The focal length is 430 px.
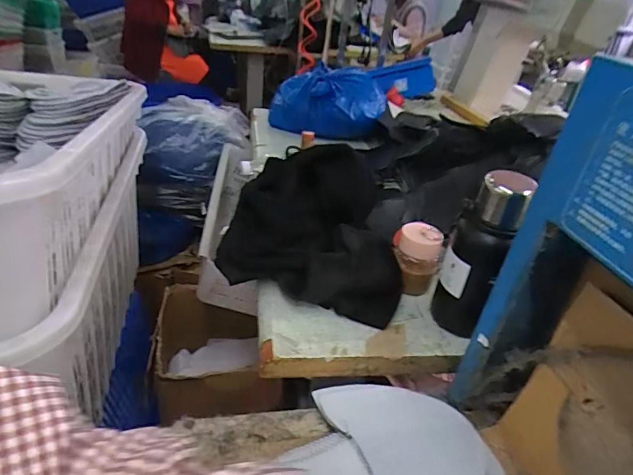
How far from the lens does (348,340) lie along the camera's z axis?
1.978ft

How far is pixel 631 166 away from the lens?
0.34 m

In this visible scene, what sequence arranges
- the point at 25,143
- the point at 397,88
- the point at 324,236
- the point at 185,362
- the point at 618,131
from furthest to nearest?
the point at 397,88 > the point at 185,362 > the point at 25,143 > the point at 324,236 > the point at 618,131

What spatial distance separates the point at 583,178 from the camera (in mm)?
377

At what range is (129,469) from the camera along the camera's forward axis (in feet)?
0.94

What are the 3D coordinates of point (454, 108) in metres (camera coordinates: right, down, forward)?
(0.496, -0.465, 1.538)

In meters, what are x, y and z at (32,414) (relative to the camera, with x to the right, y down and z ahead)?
(-0.178, 0.111, 0.269)

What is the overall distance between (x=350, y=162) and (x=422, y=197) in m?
0.27

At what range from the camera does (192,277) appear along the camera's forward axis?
1.25 m

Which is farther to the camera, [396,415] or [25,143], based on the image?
[25,143]

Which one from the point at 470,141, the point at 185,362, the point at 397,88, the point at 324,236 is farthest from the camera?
the point at 397,88

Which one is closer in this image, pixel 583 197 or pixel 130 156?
pixel 583 197

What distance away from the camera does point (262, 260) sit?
2.078 feet

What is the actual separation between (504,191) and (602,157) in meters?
0.18

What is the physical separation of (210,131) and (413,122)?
62.5 cm

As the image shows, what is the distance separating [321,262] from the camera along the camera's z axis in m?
0.64

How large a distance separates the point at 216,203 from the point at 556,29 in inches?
43.15

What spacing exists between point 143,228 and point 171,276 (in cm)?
18.3

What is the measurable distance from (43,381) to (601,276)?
0.51 m

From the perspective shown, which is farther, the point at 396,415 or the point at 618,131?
the point at 396,415

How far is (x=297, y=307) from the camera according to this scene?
0.64 meters

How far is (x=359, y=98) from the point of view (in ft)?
3.82

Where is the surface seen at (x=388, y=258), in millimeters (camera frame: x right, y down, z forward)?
(114, 33, 677)
